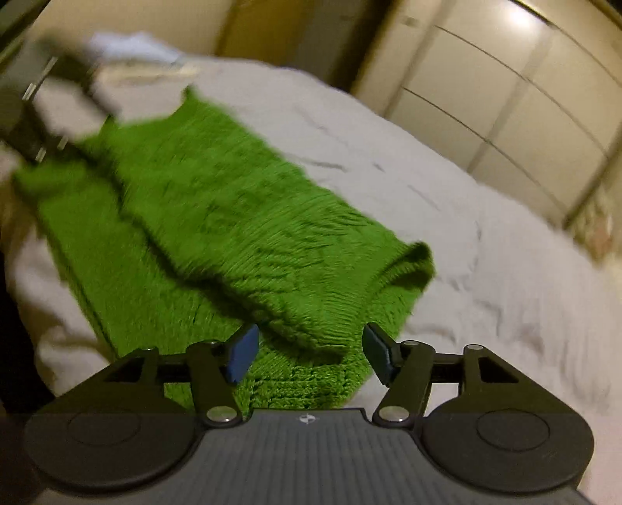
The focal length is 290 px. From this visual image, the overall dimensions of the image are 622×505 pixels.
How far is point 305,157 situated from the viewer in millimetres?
518

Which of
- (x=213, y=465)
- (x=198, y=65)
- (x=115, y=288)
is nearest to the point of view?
(x=213, y=465)

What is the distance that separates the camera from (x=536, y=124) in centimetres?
141.9

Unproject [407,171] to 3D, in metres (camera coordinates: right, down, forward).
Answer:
(0.248, -0.233, 0.686)

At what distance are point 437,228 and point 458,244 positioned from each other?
0.164 ft

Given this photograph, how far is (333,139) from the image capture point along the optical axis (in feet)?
2.13

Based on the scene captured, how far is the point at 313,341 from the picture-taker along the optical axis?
168 millimetres

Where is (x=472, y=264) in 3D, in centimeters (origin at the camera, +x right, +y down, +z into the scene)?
(29.4, 0.2, 47.0)

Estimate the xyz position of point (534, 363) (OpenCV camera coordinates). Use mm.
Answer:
(336, 149, 319)

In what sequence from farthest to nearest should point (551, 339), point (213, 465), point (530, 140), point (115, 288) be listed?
point (530, 140), point (551, 339), point (115, 288), point (213, 465)

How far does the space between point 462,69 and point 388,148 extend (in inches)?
63.29

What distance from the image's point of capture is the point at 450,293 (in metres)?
0.38

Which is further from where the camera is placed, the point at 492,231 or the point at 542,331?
the point at 492,231

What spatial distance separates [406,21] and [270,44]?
1111 mm

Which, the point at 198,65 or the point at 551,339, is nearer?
the point at 551,339

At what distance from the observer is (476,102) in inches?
63.68

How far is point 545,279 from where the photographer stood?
0.43 metres

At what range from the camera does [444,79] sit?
5.469ft

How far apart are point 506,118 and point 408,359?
7.467ft

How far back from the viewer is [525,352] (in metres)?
0.33

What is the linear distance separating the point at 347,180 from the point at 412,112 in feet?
6.13

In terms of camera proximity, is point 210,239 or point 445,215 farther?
point 445,215

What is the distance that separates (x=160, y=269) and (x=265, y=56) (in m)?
2.50
